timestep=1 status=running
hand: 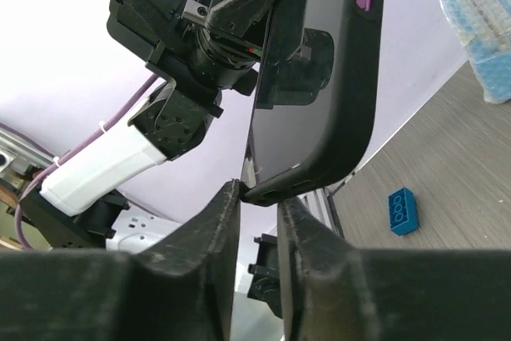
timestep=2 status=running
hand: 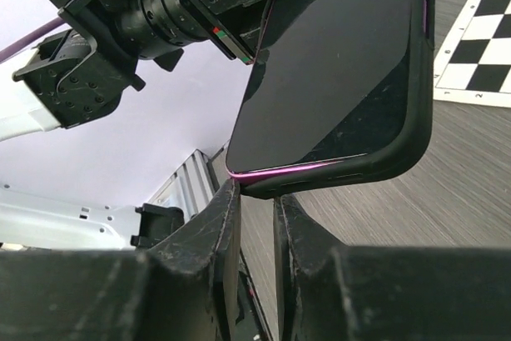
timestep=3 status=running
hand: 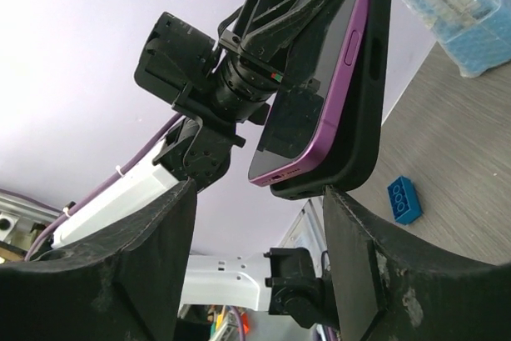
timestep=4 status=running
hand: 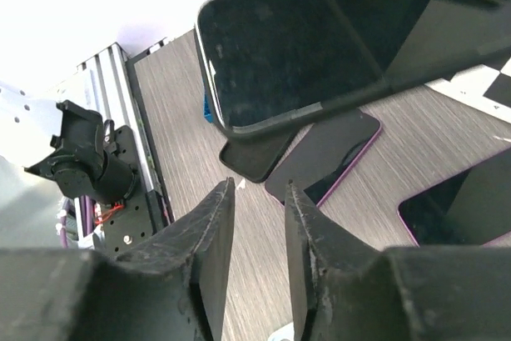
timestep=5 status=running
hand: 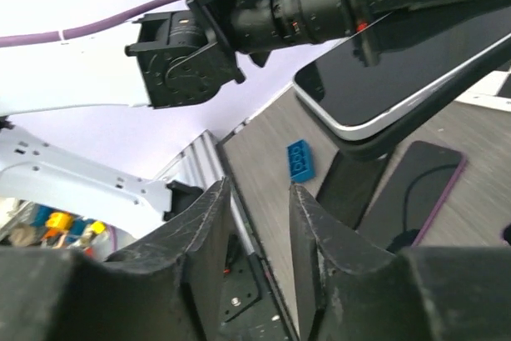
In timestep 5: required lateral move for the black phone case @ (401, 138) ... right
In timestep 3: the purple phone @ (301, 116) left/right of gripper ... right
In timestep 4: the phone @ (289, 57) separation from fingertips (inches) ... 2.2
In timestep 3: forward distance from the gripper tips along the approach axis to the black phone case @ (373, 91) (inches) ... 1.0
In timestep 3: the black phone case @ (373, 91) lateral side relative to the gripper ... right
